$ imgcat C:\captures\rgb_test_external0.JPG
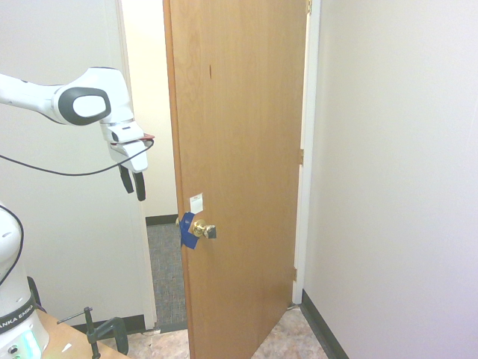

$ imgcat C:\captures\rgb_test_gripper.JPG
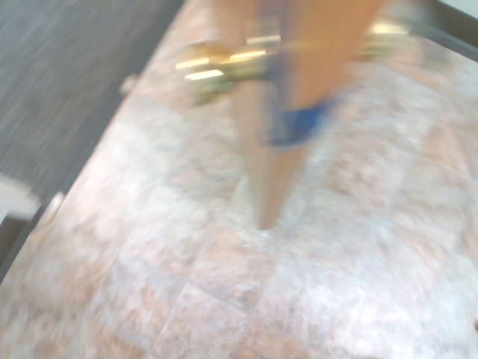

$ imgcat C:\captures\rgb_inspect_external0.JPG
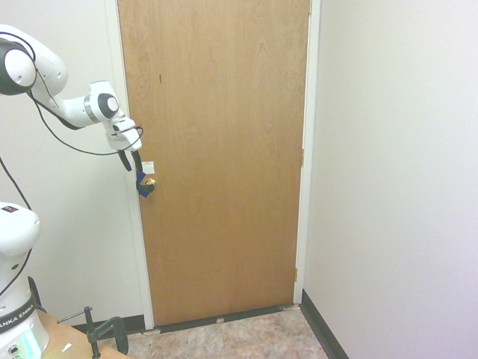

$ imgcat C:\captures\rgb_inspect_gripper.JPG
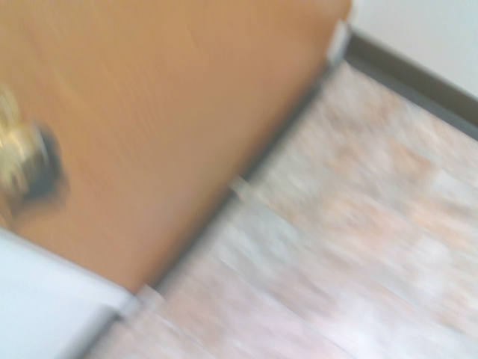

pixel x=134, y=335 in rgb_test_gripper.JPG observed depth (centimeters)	115
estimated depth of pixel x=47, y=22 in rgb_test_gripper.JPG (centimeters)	128
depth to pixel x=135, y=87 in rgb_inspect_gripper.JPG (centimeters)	58
